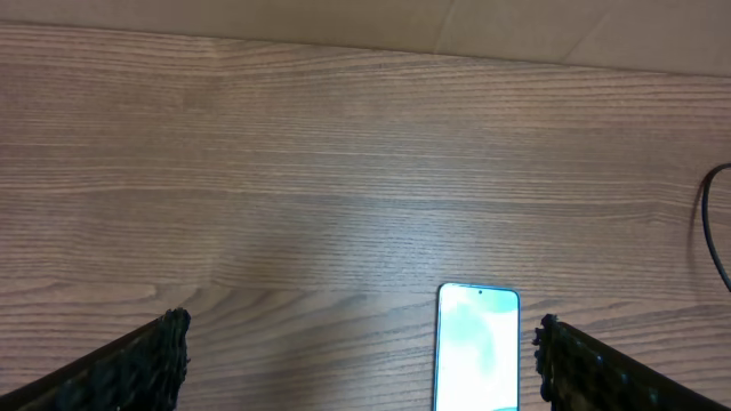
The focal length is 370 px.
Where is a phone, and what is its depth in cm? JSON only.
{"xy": [478, 317], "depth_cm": 33.6}
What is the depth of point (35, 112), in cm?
35.7
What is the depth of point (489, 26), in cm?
36.0
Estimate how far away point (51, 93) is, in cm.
36.2
